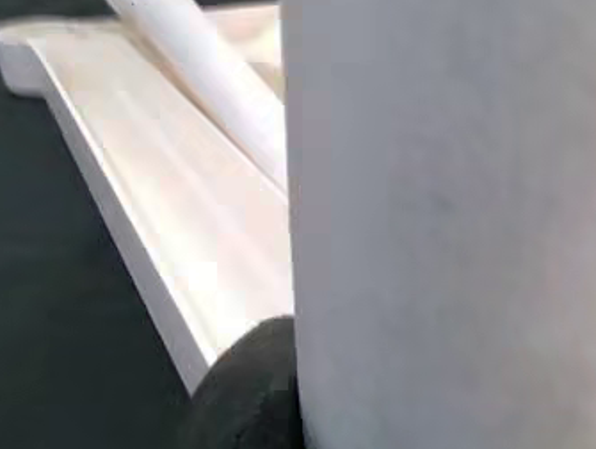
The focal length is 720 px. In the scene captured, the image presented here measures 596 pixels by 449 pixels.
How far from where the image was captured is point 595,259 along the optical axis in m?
0.053

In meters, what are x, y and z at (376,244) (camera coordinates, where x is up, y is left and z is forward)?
(-0.002, -0.006, 0.057)

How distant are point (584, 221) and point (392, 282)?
0.61 inches

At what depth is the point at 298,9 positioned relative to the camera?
0.059m

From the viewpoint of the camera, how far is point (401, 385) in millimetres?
59

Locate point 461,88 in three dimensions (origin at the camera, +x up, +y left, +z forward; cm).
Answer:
(1.0, -1.2, 5.1)

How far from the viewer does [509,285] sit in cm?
5.3

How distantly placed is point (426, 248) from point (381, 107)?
11 mm

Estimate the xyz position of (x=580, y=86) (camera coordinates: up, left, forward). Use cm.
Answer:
(1.0, -2.0, 5.0)

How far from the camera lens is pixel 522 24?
49mm

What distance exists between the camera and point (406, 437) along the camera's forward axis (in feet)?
0.198

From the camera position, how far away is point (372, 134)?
0.055 meters

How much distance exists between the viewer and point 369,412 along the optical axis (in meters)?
0.062

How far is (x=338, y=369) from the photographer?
0.207 feet

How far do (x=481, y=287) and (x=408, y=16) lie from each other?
0.021m

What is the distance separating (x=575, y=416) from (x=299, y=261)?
0.028m

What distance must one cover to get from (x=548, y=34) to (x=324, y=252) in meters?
0.025
